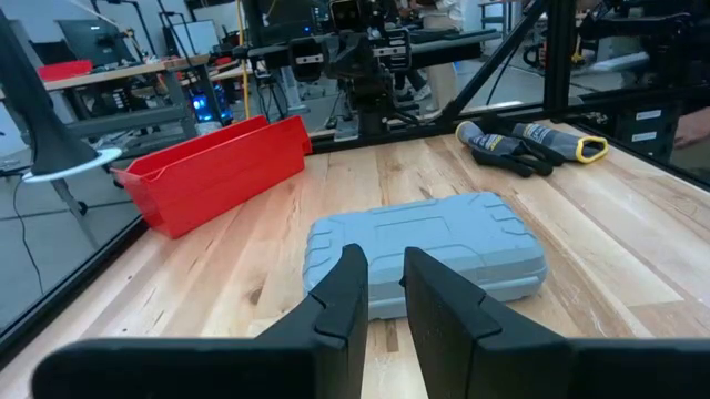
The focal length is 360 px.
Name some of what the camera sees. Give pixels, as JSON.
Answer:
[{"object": "case", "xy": [427, 246]}]

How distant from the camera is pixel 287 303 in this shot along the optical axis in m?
0.336

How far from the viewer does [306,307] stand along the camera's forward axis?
0.223ft

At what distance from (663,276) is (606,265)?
0.126 feet

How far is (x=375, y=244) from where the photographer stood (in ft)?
1.027

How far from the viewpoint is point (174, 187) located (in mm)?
481

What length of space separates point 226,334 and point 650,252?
1.242ft

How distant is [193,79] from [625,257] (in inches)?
159.98

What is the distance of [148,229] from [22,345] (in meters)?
0.212

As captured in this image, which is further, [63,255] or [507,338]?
[63,255]

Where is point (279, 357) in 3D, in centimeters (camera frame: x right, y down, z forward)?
(-0.8, 1.5, 3.4)

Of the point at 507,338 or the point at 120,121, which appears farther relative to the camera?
the point at 120,121

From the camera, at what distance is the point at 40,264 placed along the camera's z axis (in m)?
2.232

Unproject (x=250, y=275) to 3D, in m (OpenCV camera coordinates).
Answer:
(-0.116, 0.077, 0.387)

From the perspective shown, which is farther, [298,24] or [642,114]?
[298,24]

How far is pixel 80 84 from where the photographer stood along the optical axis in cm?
267.8

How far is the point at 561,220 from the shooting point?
374mm

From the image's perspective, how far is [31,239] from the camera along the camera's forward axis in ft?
8.487
